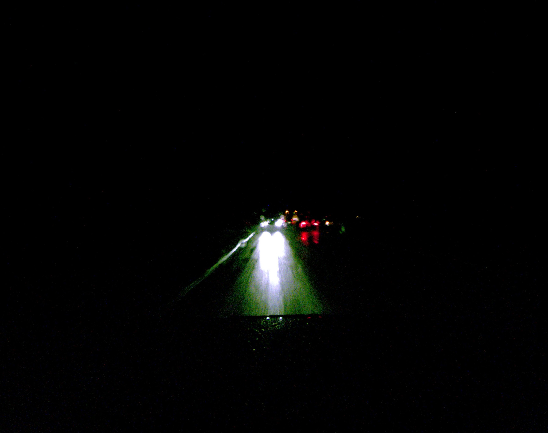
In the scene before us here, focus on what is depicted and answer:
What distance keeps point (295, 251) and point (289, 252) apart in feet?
1.12

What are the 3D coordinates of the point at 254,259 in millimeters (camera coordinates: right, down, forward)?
(-828, 1641, 7727)

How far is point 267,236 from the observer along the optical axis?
55.2ft

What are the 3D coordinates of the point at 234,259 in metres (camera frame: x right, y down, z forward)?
(-1.64, 1.63, 7.77)

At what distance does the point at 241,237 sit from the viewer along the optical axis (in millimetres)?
14540

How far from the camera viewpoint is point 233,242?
11996 millimetres

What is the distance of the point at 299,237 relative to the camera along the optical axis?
50.0 feet

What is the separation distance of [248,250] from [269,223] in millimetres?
13745

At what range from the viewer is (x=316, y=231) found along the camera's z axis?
21.5m

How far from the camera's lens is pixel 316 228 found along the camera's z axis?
19.3m

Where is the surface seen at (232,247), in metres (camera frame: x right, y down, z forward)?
(-2.29, 1.50, 10.22)

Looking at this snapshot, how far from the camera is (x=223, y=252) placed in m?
8.65

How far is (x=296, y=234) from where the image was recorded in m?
18.2

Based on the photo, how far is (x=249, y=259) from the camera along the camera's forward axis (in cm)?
777
